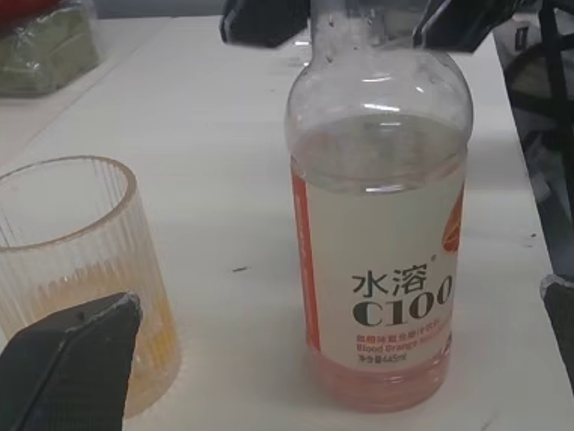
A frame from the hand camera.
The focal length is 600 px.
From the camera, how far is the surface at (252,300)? Around 30.5cm.
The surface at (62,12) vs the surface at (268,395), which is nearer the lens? The surface at (268,395).
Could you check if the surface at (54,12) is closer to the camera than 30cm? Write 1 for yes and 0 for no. 0
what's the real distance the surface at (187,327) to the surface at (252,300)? Around 3.6cm.
